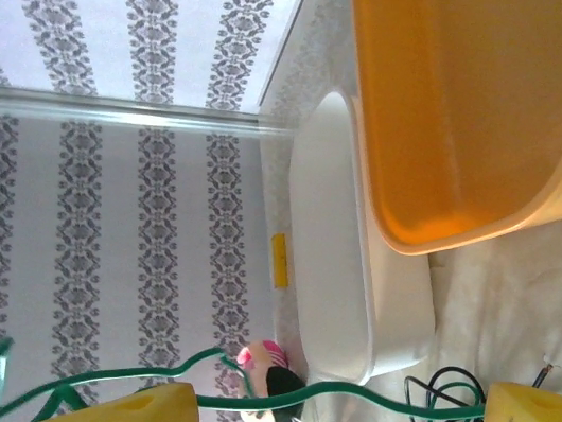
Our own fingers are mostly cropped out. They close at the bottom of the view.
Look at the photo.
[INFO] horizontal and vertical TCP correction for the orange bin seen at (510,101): Right 10.3 centimeters / up 4.3 centimeters.
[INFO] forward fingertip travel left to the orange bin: 19.3 centimeters.
